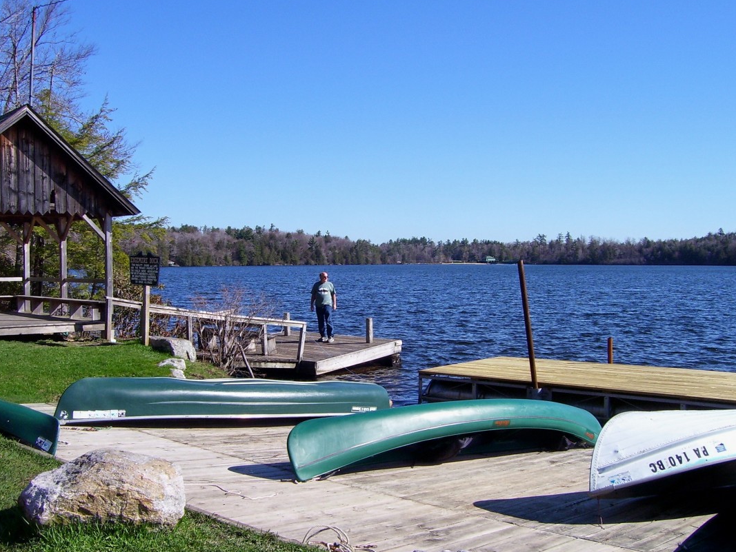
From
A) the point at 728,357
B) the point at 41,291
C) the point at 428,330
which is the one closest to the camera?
the point at 41,291

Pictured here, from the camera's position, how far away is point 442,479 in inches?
303

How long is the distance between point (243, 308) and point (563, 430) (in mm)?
11599

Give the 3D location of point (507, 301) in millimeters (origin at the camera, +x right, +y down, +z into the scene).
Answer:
(9604, 1770, 52881)

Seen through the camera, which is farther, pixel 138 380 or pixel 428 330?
pixel 428 330

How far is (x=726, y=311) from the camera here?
4382 centimetres

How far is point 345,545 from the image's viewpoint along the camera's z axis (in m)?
5.12

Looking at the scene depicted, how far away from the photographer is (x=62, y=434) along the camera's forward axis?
29.1ft

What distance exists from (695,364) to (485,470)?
57.6 feet

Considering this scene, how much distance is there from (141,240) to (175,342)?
1144cm

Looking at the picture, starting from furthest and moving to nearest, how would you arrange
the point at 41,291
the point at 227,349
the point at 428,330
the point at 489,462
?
the point at 428,330, the point at 41,291, the point at 227,349, the point at 489,462

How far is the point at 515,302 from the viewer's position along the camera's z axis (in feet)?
170

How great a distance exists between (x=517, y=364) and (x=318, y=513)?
412 inches

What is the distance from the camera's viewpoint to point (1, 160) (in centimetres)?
1517

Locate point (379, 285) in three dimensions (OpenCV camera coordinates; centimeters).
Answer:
(115, 97, 7567)

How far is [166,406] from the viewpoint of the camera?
988 cm

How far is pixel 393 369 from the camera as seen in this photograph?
22.1 metres

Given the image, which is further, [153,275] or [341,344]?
[341,344]

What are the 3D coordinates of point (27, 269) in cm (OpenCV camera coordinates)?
(-857, -16, 1904)

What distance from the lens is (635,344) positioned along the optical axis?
28.7 metres

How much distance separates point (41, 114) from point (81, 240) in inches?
162

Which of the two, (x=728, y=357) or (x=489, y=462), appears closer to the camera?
(x=489, y=462)

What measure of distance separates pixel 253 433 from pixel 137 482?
4.82m
